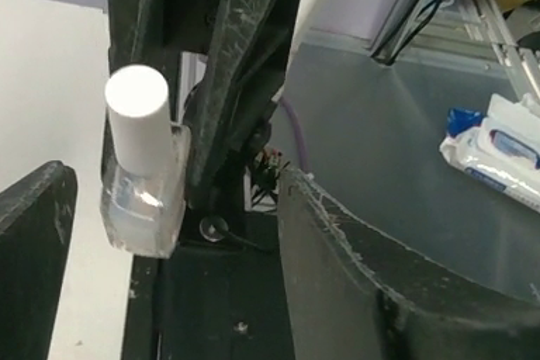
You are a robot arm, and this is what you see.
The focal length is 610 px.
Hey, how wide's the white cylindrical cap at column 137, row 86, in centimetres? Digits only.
1.5

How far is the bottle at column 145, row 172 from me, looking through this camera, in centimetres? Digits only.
16.7

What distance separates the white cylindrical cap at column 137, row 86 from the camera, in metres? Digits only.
0.149

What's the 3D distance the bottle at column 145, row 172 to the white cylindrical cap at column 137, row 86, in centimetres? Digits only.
2.8

